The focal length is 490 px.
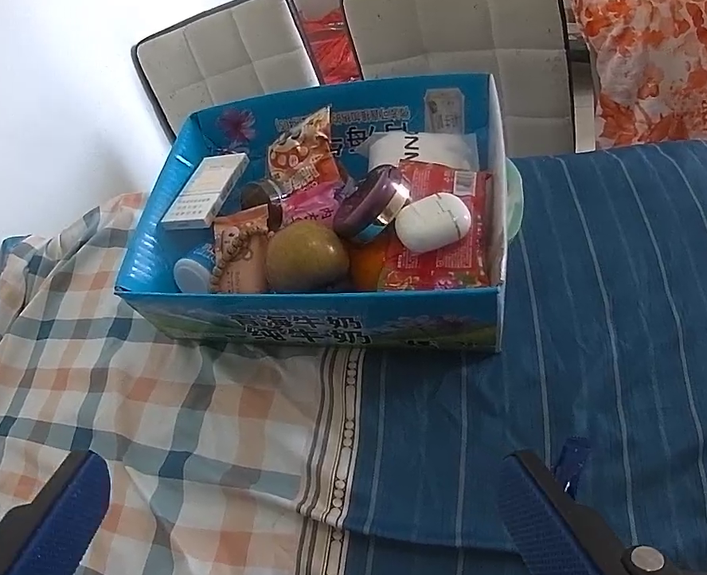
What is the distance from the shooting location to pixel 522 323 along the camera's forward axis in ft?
1.390

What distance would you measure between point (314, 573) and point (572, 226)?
0.401 metres

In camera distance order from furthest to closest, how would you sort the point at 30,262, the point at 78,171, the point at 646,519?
the point at 78,171 > the point at 30,262 > the point at 646,519

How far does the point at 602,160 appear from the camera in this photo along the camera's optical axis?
1.638ft

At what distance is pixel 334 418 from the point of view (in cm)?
40.9

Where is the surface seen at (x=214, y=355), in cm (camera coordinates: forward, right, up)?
(47.1, -13.8, -6.8)

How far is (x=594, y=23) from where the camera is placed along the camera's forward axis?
2.286 ft

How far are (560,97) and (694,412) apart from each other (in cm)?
69.4

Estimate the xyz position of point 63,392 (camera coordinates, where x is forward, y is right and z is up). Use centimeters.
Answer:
(50.2, -34.4, -12.3)

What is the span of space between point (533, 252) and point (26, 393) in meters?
0.620

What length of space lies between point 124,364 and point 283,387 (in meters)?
0.200

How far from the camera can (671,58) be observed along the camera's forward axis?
62.1 centimetres

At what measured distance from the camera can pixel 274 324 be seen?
41.8 centimetres

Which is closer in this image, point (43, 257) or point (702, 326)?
point (702, 326)

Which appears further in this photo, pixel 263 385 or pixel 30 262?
pixel 30 262

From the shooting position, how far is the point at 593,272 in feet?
1.411

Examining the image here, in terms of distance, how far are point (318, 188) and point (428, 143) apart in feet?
0.388

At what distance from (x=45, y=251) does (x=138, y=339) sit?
286 millimetres

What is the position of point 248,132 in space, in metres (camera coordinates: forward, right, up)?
(0.540, -0.118, 0.181)

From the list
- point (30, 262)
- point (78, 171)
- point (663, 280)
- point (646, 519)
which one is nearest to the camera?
point (646, 519)

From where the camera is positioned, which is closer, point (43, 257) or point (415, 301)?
point (415, 301)

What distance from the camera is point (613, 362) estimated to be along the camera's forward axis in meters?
0.376

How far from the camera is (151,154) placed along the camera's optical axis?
1.160 meters
